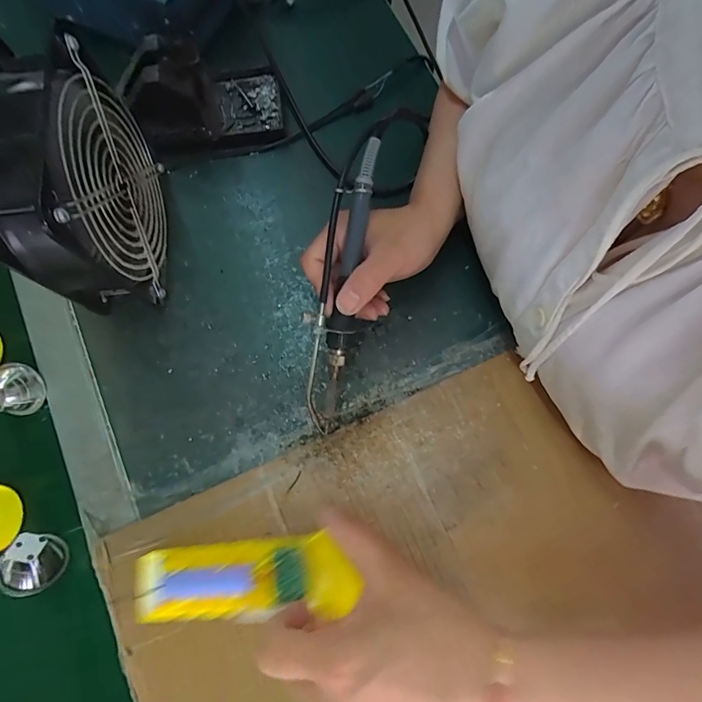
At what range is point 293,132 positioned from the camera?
0.395 metres

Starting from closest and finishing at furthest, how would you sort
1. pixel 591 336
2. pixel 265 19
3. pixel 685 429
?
pixel 685 429 < pixel 591 336 < pixel 265 19

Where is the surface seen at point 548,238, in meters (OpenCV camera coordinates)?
(0.113, -0.064, 0.242)

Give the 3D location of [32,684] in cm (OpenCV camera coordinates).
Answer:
(-22.3, 23.4, 29.8)

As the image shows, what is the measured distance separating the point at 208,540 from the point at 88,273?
207 mm

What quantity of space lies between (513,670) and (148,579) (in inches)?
9.30

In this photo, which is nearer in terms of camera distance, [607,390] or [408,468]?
[607,390]

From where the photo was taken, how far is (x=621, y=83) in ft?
0.628

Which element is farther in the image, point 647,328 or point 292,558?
point 292,558

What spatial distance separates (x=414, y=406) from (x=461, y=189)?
17.1cm

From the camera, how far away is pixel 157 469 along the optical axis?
1.088 feet

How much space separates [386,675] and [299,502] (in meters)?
0.141

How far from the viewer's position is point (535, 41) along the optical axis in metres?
0.212

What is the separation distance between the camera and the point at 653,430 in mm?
228

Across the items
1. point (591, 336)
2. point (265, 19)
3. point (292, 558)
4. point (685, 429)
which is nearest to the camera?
point (685, 429)

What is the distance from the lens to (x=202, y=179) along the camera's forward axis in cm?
39.1

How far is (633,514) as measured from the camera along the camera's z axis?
0.306m

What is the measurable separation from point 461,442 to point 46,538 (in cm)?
31.0

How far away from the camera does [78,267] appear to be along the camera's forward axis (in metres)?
0.281

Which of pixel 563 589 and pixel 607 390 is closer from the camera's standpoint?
pixel 607 390

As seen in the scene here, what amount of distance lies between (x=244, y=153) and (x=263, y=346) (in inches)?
7.16

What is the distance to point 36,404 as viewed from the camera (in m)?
0.340

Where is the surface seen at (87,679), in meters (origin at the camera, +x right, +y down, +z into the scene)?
(-0.192, 0.240, 0.310)
